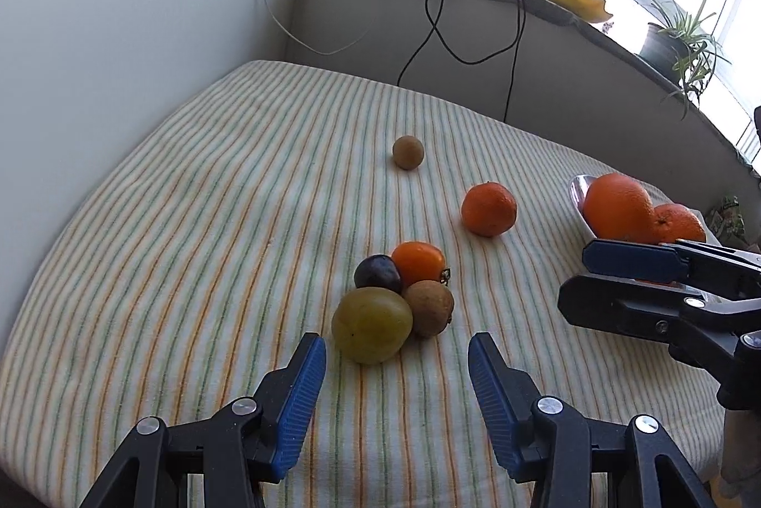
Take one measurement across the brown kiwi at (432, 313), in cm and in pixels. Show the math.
True size ~ 2.5 cm
Opposite edges: (423, 281), (438, 334)
Size in the image = sqrt((438 - 423)**2 + (334 - 281)**2) = 55 px
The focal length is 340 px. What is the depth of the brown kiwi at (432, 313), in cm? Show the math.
Depth = focal length * true size / size in the image = 340 * 2.5 / 55 = 15.5 cm
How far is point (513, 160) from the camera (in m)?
0.318
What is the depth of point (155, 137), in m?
0.198
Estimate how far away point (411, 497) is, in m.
0.103
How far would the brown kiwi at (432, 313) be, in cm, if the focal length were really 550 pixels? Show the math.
Depth = focal length * true size / size in the image = 550 * 2.5 / 55 = 25.0 cm
